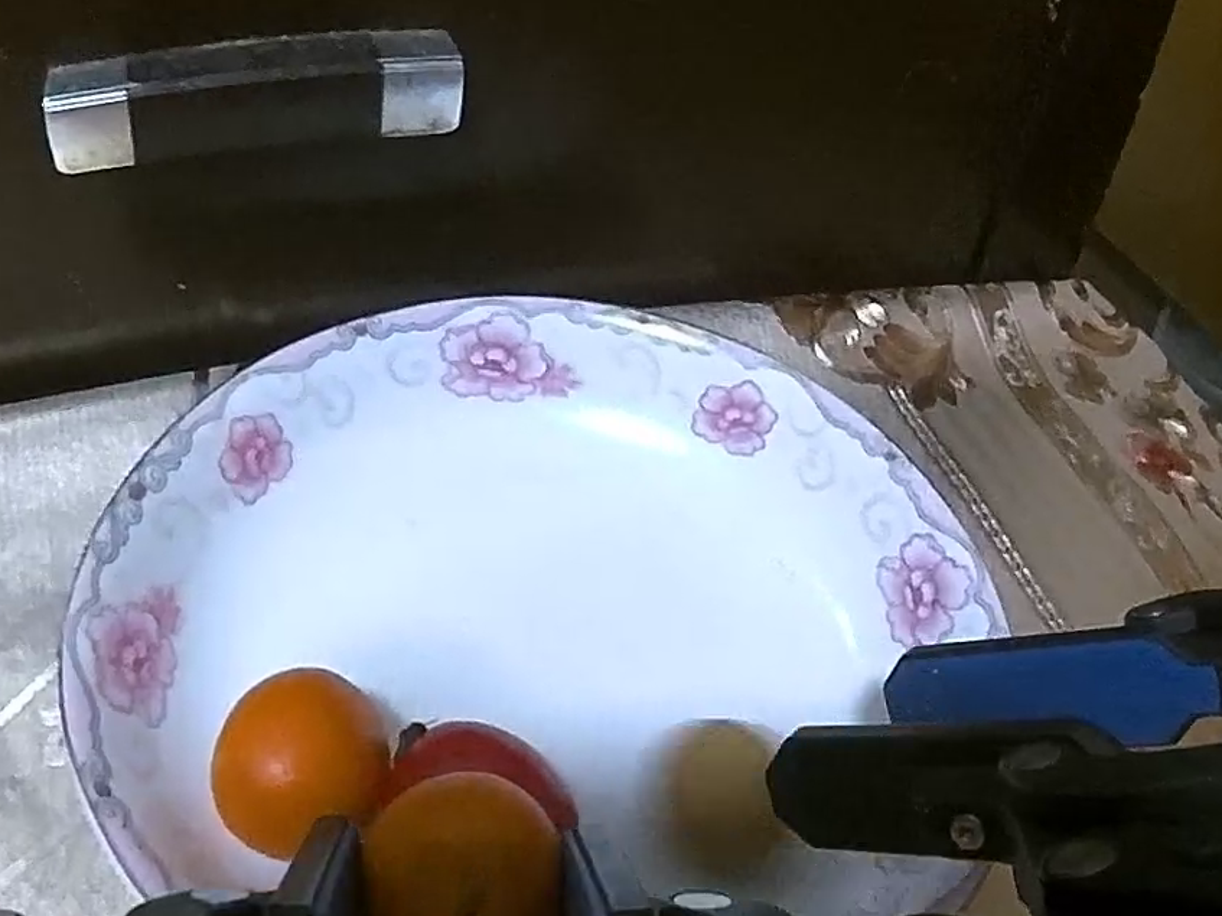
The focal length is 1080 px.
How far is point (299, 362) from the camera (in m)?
0.236
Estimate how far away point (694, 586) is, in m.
0.232
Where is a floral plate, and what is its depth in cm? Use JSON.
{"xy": [592, 528], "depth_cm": 24.0}
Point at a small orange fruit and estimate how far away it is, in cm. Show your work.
Pixel: (303, 743)
Edges: (213, 800), (381, 716)
Span in the image = √((381 - 213)² + (800 - 716)²) = 188 px
Actual span ≈ 3.2 cm
Distance from the camera = focal length · actual span / span in the image = 1080 · 3.2 / 188 = 18.4 cm
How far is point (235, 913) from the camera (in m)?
0.105
